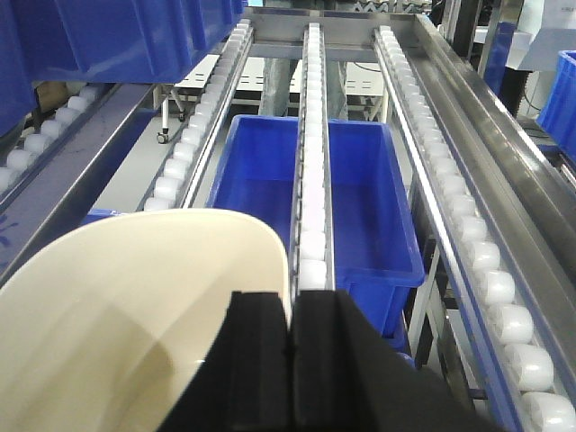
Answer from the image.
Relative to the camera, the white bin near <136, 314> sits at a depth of 10.3 inches.
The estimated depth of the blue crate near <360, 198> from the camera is 42.6 inches.
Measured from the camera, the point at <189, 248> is 9.9 inches away.
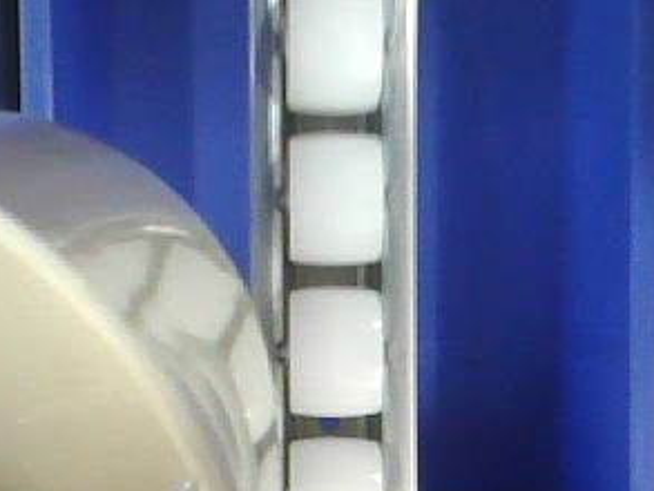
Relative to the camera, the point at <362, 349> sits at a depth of 10.0 inches.
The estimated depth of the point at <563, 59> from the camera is 29.7 inches.
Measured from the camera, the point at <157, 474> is 6.6 inches away.
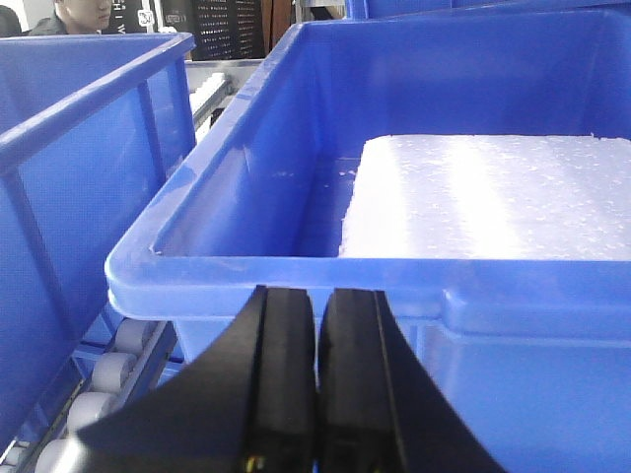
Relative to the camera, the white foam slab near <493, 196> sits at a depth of 14.4 inches.
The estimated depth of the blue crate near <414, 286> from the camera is 5.4 inches.
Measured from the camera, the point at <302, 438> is 2.9 inches away.
